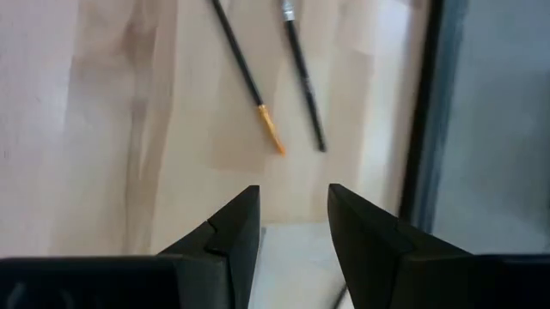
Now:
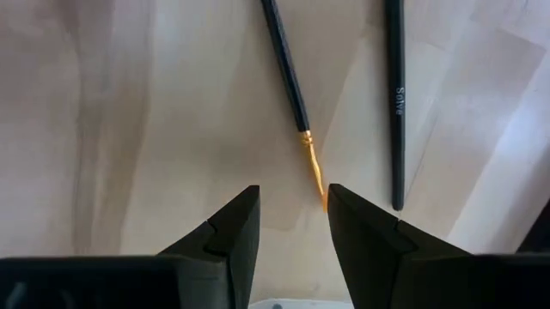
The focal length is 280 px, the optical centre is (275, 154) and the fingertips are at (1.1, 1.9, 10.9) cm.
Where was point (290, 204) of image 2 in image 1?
[258, 155]
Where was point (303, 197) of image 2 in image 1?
[266, 148]
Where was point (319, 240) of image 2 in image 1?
[280, 179]
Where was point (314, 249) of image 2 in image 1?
[279, 185]
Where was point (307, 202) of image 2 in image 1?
[269, 152]
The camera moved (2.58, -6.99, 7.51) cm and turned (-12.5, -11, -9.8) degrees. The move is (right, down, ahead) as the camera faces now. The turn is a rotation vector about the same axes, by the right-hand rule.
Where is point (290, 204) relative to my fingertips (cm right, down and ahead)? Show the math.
Match in image 1: (258, 155)
Lens distortion: small
Corrected for the turn = (258, 155) rotated by (12.5, 11, 9.8) degrees = (318, 95)
Shift in y = 95 - 204 = -109 px
Pixels from centre = 95 - 154 = -59 px
Depth = (focal length * move down - pixels from centre * move ahead) / shift = (280 * (-6.99) - (-59) * 7.51) / (-109) = (-1957.2 - (-443.09)) / (-109) = -1514.11 / (-109) = 13.9 cm
Right of the camera = (x - centre x) * depth / focal length = (290 - 275) * 13.9 / 280 = 0.7 cm
Down from the camera = (y - centre y) * depth / focal length = (204 - 154) * 13.9 / 280 = 2.5 cm
Offset = (right, down, depth) - fingertips = (0.7, 2.5, 13.9) - (1.1, 1.9, 10.9) = (-0.4, 0.6, 3.0) cm
Between the fingers? no
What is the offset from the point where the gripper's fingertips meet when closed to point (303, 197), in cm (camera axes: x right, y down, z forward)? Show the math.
Match in image 1: (266, 148)
Lens distortion: small
Corrected for the turn = (266, 148) rotated by (12.5, 11, 9.8) degrees = (327, 88)
Shift in y = 88 - 197 = -109 px
Pixels from centre = 88 - 154 = -66 px
Depth = (focal length * move down - pixels from centre * move ahead) / shift = (280 * (-6.99) - (-66) * 7.51) / (-109) = (-1957.2 - (-495.66)) / (-109) = -1461.54 / (-109) = 13.4 cm
Right of the camera = (x - centre x) * depth / focal length = (303 - 275) * 13.4 / 280 = 1.3 cm
Down from the camera = (y - centre y) * depth / focal length = (197 - 154) * 13.4 / 280 = 2.1 cm
Offset = (right, down, depth) - fingertips = (1.3, 2.1, 13.4) - (1.1, 1.9, 10.9) = (0.2, 0.2, 2.5) cm
Between the fingers? no
